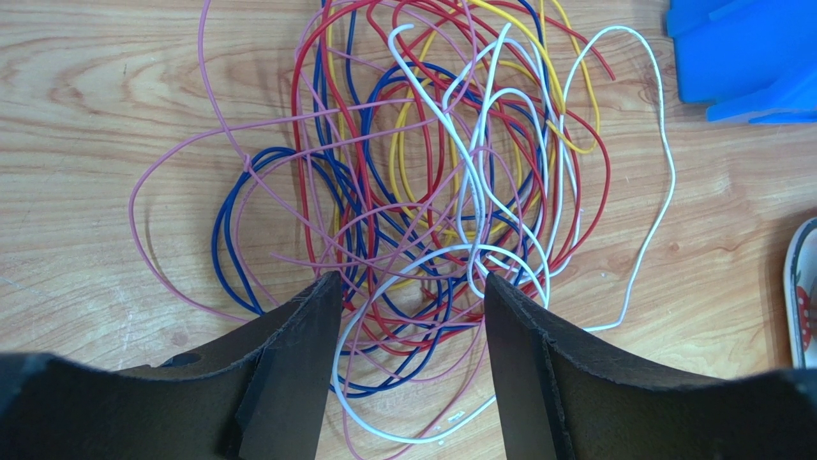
Suppose the lens faces south horizontally: is the white strawberry tray @ [798, 324] more to the east or west of the image centre?
west
Would tapping the blue bin @ [744, 40] from the right move it closer to the middle of the image?
yes
For the part of the blue bin @ [744, 40] to be deleted by the crop, which half of the frame should be trimmed off, left or right?
right
